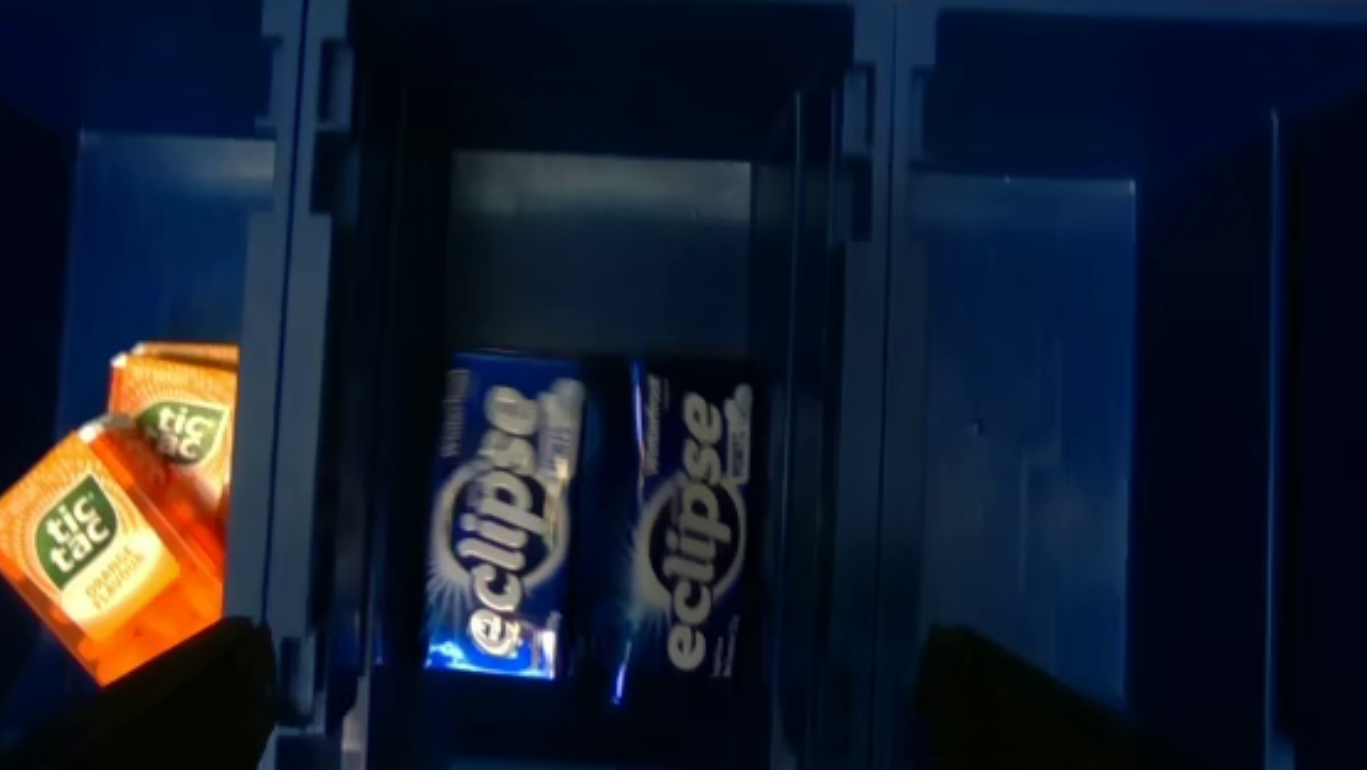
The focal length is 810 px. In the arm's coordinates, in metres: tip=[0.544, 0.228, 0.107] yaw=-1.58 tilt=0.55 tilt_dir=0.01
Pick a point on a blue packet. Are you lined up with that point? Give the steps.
Blue packet: pixel (507, 457)
Spot straight below the gripper: (613, 533)
Error right in the picture ≈ -0.024 m
Error up in the picture ≈ 0.016 m
Picture right, in the arm's axes = (cos(yaw), sin(yaw)) = (cos(-1.58), sin(-1.58)) = (-0.009, -1.000)
Picture up, in the arm's axes = (-sin(yaw), cos(yaw)) = (1.000, -0.009)
Move = error right · picture right + error up · picture up = -0.024 · (-0.009, -1.000) + 0.016 · (1.000, -0.009) = (0.016, 0.024) m
Goal = tip + move = (0.544, 0.228) + (0.016, 0.024) = (0.560, 0.252) m
Length of the move = √(0.016² + 0.024²) = 0.029 m
Lined up (within 0.02 m)? 0.029 ≥ 0.02, so no
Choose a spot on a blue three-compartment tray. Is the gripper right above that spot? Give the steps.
Blue three-compartment tray: pixel (1007, 206)
Spot straight below the gripper: (613, 533)
Error right in the picture ≈ 0.103 m
Error up in the picture ≈ 0.085 m
Picture right, in the arm's axes = (cos(yaw), sin(yaw)) = (cos(-1.58), sin(-1.58)) = (-0.009, -1.000)
Picture up, in the arm's axes = (-sin(yaw), cos(yaw)) = (1.000, -0.009)
Move = error right · picture right + error up · picture up = 0.103 · (-0.009, -1.000) + 0.085 · (1.000, -0.009) = (0.084, -0.104) m
Goal = tip + move = (0.544, 0.228) + (0.084, -0.104) = (0.628, 0.124) m
Length of the move = √(0.084² + (-0.104)²) = 0.134 m
Lined up (within 0.02 m)? 0.134 ≥ 0.02, so no
